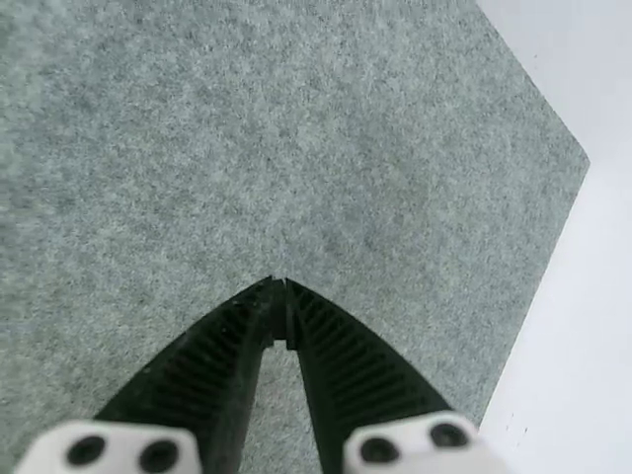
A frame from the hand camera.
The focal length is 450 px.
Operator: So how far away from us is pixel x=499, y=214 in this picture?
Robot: 37.3 centimeters
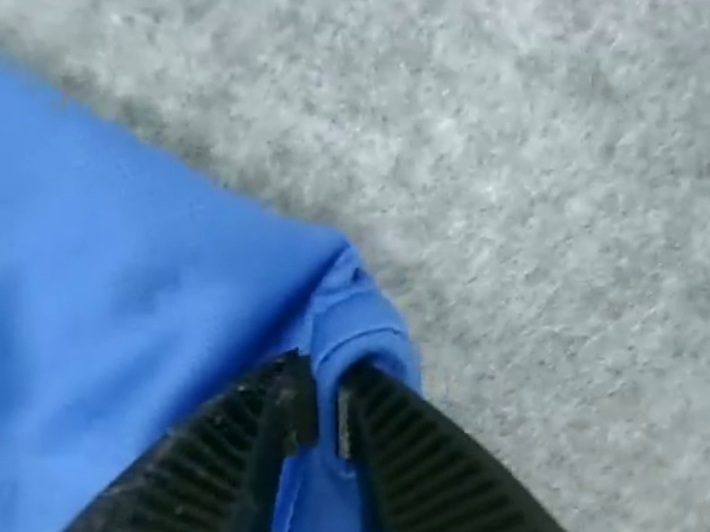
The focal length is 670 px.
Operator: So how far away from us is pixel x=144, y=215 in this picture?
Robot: 11.7 centimeters
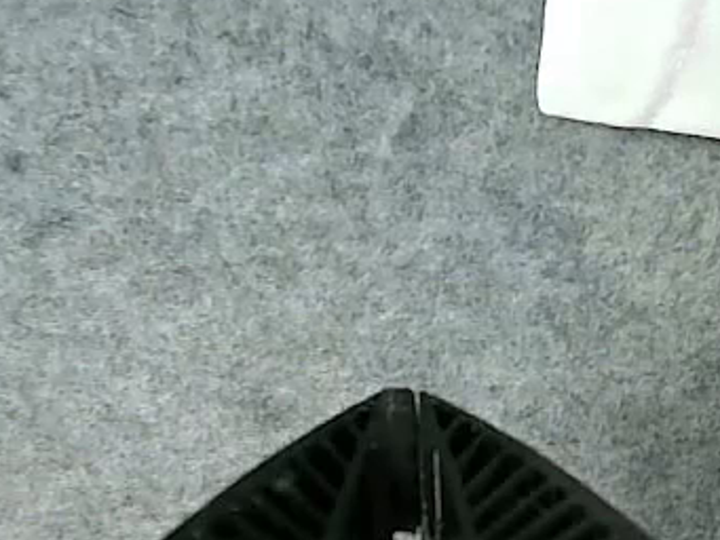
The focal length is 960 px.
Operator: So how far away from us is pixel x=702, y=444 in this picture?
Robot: 20.8 centimeters
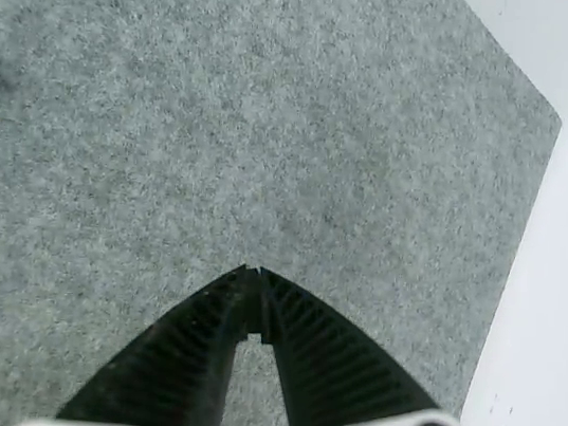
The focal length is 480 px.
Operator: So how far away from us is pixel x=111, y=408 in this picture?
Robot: 8.3 centimeters
